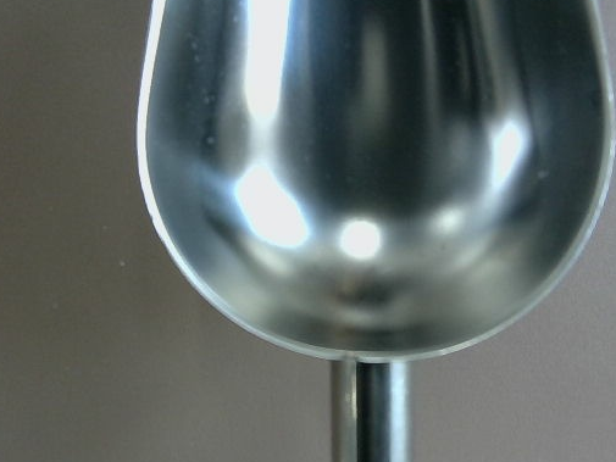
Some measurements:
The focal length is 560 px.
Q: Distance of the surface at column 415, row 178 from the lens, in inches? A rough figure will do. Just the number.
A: 5
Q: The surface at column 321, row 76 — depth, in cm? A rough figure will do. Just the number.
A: 14
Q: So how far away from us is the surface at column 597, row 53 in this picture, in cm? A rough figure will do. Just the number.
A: 15
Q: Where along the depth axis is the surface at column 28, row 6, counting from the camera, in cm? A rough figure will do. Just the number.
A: 19
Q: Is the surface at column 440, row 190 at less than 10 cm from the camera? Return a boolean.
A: False
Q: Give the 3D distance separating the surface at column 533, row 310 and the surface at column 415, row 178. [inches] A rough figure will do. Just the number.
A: 4
